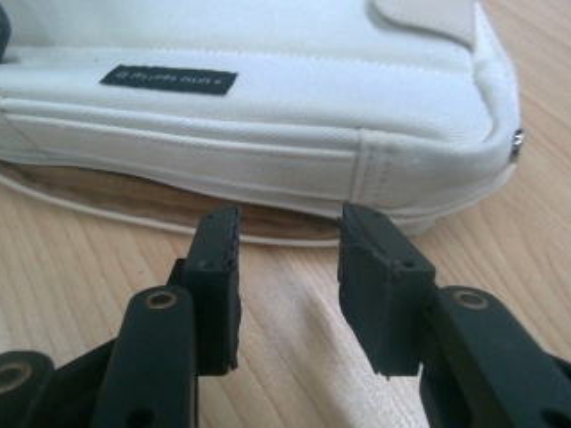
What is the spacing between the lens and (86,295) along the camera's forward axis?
135 millimetres

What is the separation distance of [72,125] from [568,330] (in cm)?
17.9

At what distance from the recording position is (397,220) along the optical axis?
12.4cm

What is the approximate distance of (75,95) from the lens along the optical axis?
0.398 feet

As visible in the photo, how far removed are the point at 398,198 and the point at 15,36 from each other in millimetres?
160

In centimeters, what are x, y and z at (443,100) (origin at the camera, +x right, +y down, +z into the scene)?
(4.8, -3.5, 12.2)

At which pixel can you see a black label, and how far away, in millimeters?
[170,79], 125 millimeters

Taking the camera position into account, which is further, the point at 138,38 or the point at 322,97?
the point at 138,38

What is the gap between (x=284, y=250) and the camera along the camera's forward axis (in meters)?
0.145

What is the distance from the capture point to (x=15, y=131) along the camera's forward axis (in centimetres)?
12.8

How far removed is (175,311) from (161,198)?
0.095 meters

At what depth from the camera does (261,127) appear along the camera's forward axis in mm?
116

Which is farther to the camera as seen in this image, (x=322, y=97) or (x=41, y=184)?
(x=41, y=184)

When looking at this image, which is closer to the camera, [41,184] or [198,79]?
[198,79]

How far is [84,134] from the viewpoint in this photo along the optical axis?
12.4 cm

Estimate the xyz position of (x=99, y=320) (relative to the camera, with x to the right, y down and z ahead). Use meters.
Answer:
(-0.066, 0.037, 0.131)

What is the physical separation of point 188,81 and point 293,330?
0.296ft

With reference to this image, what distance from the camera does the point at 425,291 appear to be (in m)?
0.071
